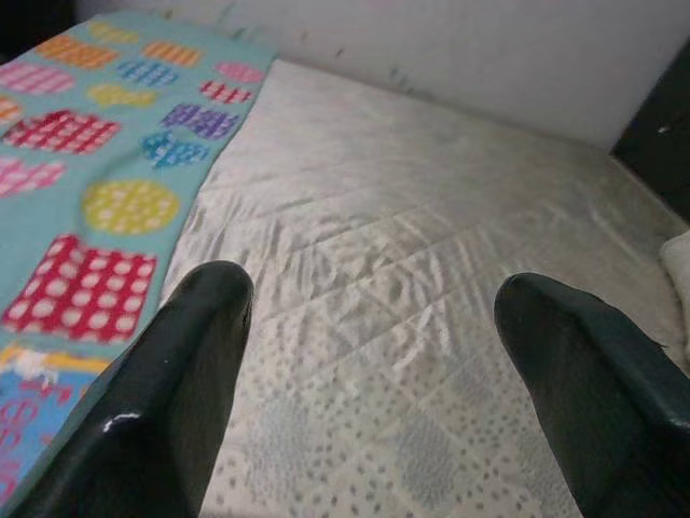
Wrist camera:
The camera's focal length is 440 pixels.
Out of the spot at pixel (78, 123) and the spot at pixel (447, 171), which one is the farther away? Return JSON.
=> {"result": "spot at pixel (447, 171)"}
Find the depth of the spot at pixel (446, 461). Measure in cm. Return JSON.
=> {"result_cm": 47.4}
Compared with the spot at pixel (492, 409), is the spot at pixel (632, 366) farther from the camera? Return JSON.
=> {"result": false}
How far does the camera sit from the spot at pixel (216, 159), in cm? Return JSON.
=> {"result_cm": 81.7}
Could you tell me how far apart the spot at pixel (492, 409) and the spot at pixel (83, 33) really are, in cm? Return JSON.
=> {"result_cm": 121.0}
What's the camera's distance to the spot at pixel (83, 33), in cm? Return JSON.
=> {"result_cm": 105.6}
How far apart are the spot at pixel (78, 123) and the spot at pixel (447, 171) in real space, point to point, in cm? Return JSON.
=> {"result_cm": 77.6}
